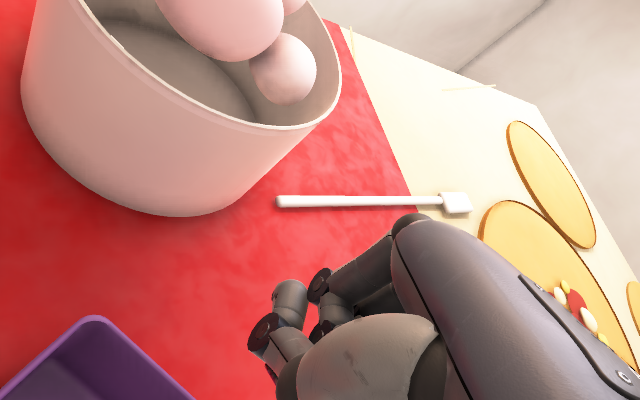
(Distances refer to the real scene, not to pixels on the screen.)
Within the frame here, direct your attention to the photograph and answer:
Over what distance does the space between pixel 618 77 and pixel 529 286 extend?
8.471 ft

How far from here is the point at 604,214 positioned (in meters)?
2.162

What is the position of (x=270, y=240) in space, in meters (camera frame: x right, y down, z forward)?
(-0.053, 0.044, 0.444)

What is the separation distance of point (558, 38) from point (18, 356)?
2753 millimetres

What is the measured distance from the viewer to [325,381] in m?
0.104

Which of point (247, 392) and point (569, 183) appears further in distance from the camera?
point (569, 183)

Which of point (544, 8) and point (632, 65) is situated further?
point (544, 8)

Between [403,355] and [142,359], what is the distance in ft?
0.517

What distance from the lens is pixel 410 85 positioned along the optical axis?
868 millimetres

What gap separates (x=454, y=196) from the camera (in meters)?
0.729

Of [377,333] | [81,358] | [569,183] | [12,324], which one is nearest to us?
[377,333]

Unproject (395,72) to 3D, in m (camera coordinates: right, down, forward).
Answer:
(0.156, -0.263, 0.851)

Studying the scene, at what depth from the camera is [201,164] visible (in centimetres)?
31.7

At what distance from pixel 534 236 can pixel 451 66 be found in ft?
6.883

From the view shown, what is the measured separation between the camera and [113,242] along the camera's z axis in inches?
13.43

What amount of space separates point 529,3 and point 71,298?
8.933ft

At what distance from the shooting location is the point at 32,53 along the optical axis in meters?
0.309

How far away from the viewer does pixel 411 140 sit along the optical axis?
75.8 centimetres

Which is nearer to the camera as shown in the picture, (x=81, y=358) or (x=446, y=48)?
(x=81, y=358)

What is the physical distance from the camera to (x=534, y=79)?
2413 millimetres

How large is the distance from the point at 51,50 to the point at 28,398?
0.745ft

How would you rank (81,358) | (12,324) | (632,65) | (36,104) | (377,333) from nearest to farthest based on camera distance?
(377,333) < (81,358) < (12,324) < (36,104) < (632,65)

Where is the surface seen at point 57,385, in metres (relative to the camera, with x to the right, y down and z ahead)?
(-0.171, 0.121, 0.270)
